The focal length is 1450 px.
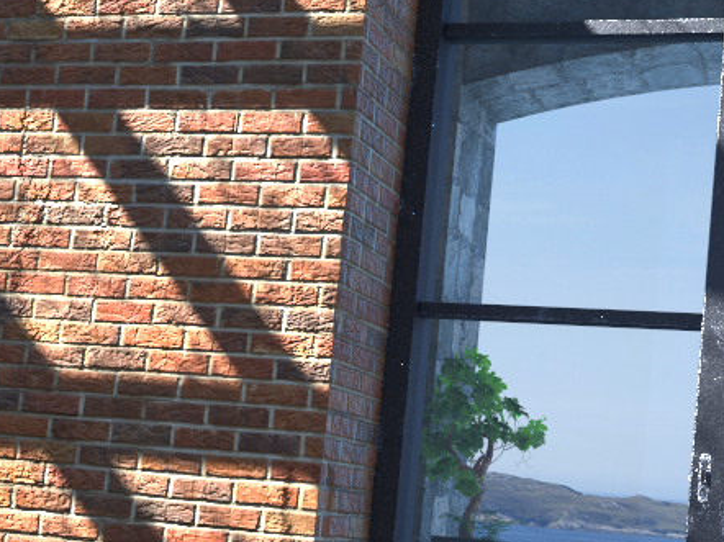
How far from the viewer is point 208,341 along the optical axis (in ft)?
12.8

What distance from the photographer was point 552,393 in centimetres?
403

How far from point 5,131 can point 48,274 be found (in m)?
0.44

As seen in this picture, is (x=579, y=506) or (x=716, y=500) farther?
(x=579, y=506)

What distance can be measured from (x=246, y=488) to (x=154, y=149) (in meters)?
0.97

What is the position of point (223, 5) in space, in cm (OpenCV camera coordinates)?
(-37, -71, 407)

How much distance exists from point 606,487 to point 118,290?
1.44 meters

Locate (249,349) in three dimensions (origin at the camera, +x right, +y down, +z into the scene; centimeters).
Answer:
(-29, 21, 385)

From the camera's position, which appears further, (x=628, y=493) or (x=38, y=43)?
(x=38, y=43)

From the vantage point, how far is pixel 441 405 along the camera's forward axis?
414cm

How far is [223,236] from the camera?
394 centimetres

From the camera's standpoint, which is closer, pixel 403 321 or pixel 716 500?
pixel 716 500

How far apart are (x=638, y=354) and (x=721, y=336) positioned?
0.90 meters

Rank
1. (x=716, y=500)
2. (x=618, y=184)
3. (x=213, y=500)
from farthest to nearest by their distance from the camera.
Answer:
(x=618, y=184) → (x=213, y=500) → (x=716, y=500)

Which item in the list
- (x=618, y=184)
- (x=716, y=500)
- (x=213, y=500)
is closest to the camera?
(x=716, y=500)

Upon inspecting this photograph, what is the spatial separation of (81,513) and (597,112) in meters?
1.81

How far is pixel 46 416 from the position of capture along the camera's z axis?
403cm

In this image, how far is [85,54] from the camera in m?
4.20

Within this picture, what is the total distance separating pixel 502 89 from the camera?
426 cm

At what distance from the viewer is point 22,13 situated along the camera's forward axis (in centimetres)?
430

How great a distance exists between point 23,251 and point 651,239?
1.75 metres

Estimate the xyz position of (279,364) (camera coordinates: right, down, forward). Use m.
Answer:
(-0.22, 0.25, 3.81)

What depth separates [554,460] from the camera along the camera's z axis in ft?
13.1
